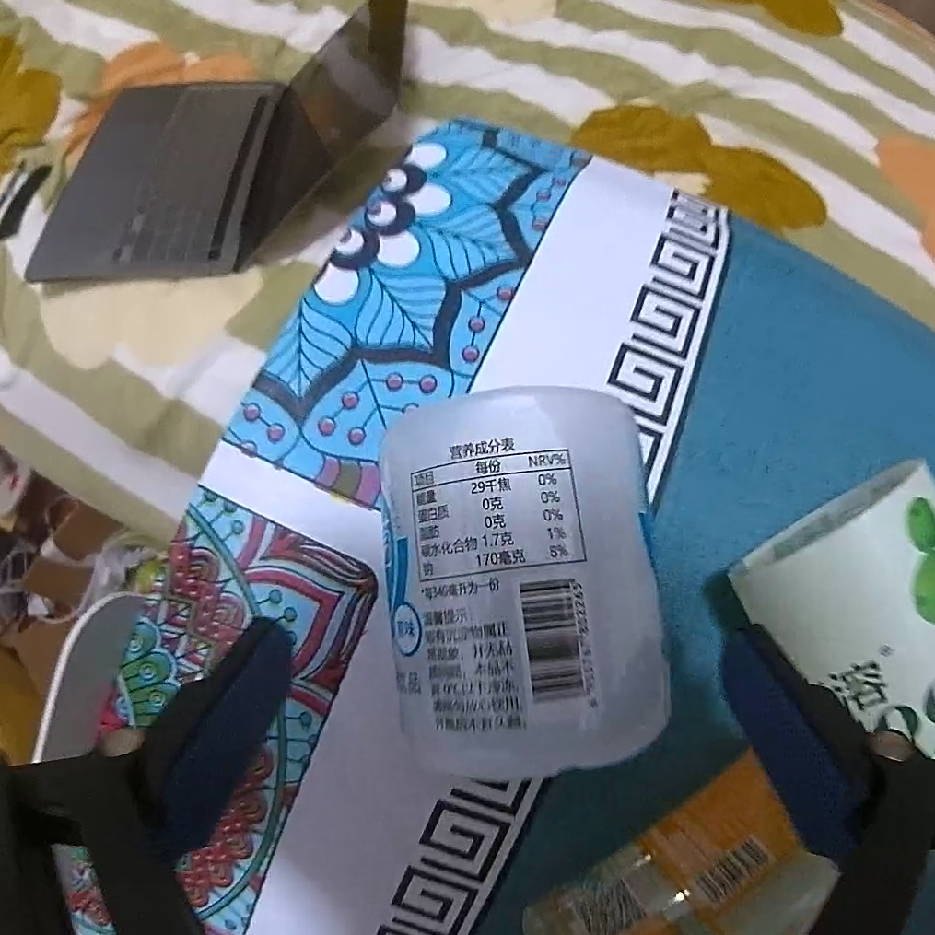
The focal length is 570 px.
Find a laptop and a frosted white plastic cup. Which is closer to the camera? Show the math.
Laptop: pixel (218, 172), depth ≈ 43.0 cm
Frosted white plastic cup: pixel (518, 588), depth ≈ 10.0 cm
Comparison: 10.0 < 43.0
Closer to the camera: frosted white plastic cup
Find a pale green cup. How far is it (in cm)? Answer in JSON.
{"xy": [897, 609], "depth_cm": 10.0}
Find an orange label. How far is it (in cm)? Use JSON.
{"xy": [685, 909], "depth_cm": 9.0}
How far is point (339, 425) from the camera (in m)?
0.167
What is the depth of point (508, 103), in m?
0.456
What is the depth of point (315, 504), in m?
0.161
